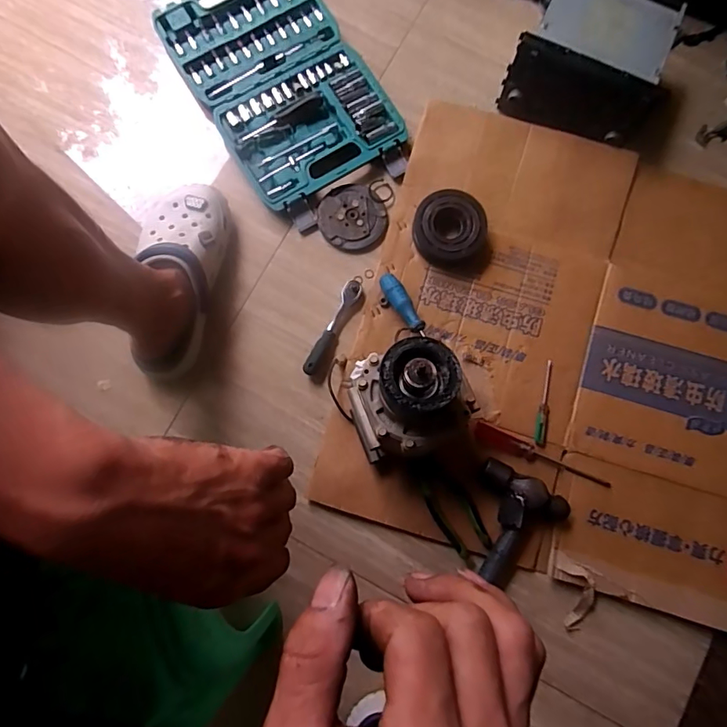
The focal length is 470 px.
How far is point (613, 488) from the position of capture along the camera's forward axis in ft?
2.060

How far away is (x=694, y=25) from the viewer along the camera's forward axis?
759 millimetres

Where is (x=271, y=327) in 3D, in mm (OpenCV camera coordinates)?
(-133, -52, 678)

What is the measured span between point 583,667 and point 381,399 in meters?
0.437

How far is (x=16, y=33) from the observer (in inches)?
29.05

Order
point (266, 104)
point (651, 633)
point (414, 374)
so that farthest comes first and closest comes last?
1. point (266, 104)
2. point (651, 633)
3. point (414, 374)

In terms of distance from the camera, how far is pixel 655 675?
1.955 feet

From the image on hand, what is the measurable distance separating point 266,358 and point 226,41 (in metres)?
0.497

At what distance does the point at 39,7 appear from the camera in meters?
0.751

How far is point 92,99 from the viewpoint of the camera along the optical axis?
747mm

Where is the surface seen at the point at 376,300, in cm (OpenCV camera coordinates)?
(1.9, -9.0, 67.2)

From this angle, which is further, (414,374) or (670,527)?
(670,527)

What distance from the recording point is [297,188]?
685mm

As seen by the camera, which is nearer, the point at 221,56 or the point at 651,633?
the point at 651,633

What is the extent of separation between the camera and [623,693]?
590 millimetres

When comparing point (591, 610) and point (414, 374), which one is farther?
point (591, 610)

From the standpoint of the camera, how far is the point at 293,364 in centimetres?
67.0

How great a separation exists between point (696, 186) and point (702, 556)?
20.79 inches

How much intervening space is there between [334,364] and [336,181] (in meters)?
0.277

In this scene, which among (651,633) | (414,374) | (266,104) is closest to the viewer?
(414,374)

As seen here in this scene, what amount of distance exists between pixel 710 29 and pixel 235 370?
0.933 metres

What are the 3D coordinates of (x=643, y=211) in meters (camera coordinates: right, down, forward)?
(0.411, -0.223, 0.688)

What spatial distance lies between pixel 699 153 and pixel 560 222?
25.5 centimetres
